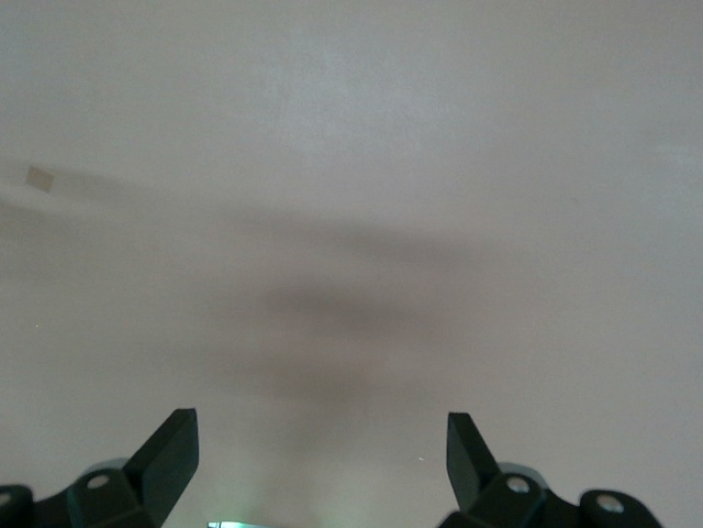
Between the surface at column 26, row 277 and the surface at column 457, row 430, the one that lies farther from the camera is the surface at column 26, row 277.
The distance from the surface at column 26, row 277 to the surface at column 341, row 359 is 16.4 in.
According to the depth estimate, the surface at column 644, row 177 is 20.6 in from the camera.
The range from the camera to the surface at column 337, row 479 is 24.6 in.
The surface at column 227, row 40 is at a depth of 18.7 in.
